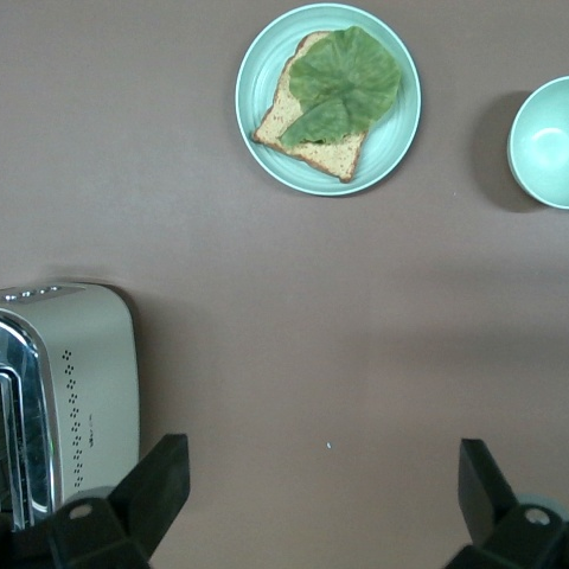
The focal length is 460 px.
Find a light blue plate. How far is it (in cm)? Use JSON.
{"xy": [390, 139], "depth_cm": 50.8}
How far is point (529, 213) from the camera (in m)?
0.535
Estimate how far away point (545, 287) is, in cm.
54.7
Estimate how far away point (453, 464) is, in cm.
57.3
